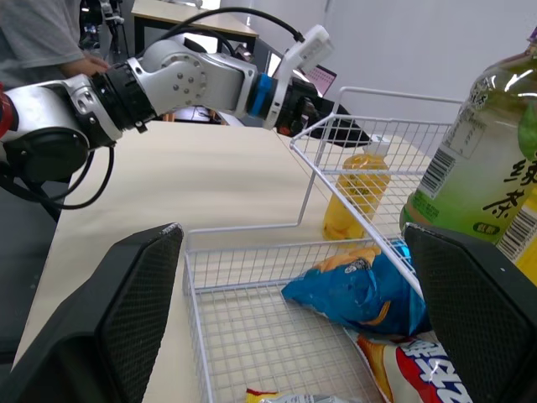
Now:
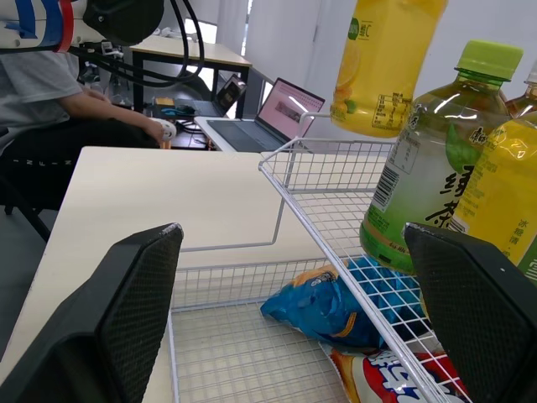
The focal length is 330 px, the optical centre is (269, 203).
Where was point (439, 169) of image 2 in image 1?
[506, 154]
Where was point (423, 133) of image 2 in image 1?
[490, 114]
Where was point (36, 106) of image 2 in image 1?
[37, 72]
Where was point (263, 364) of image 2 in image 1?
[287, 349]
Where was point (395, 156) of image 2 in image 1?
[452, 139]
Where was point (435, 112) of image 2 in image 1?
[505, 89]
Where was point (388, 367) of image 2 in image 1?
[425, 358]
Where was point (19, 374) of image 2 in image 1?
on the gripper
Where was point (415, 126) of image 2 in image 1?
[482, 106]
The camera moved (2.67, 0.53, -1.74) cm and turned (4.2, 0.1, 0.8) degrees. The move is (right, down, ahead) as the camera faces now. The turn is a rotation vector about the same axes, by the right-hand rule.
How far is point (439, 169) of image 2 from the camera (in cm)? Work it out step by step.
In image 1: (506, 154)
Lens distortion: small
Without the rotation = (506, 154) rotated by (-4.2, -0.1, -0.8) degrees = (503, 175)
Parallax in x = 503 − 439 = 64 px
Pixels from centre = 503 − 269 = 234 px
Depth = (focal length × move right − pixels from centre × move ahead) / parallax = (330 × 2.67 − 234 × (-1.74)) / 64 = (881.1 − (-407.16)) / 64 = 1288.26 / 64 = 20.1 cm
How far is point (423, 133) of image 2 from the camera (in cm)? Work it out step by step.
In image 1: (490, 114)
Lens distortion: small
Without the rotation = (490, 114) rotated by (-4.2, -0.1, -0.8) degrees = (484, 137)
Parallax in x = 484 − 423 = 61 px
Pixels from centre = 484 − 269 = 215 px
Depth = (focal length × move right − pixels from centre × move ahead) / parallax = (330 × 2.67 − 215 × (-1.74)) / 61 = (881.1 − (-374.1)) / 61 = 1255.2 / 61 = 20.6 cm
